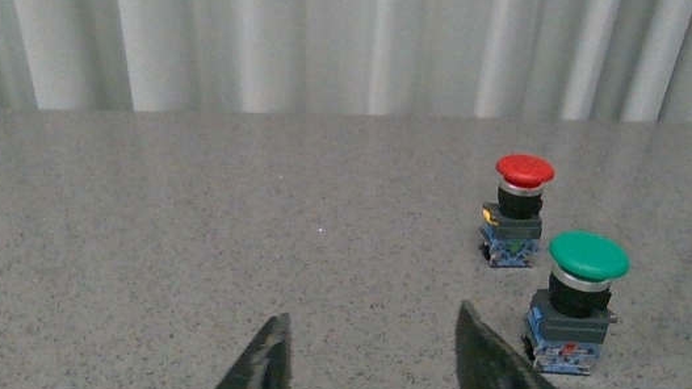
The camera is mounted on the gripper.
When the green button at pixel 586,254 and the red-capped button at pixel 524,171 are compared by distance to the camera, the closer is the green button.
The red-capped button at pixel 524,171 measures 3.6 centimeters across.
